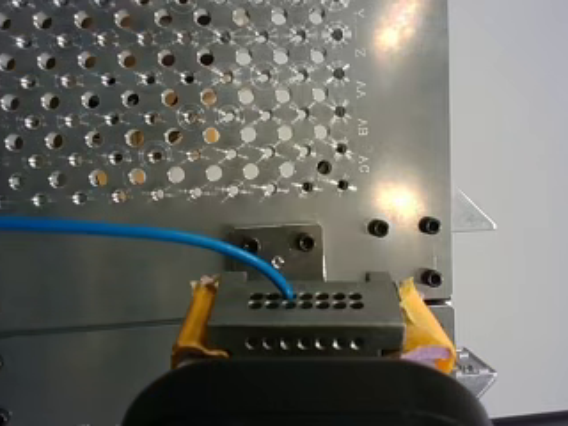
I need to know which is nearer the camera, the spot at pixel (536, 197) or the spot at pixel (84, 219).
The spot at pixel (84, 219), I think.

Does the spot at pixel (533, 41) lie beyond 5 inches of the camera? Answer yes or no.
Yes

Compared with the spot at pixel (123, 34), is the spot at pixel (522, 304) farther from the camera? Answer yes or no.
Yes

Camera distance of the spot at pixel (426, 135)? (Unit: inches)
I'd say 11.7 inches.

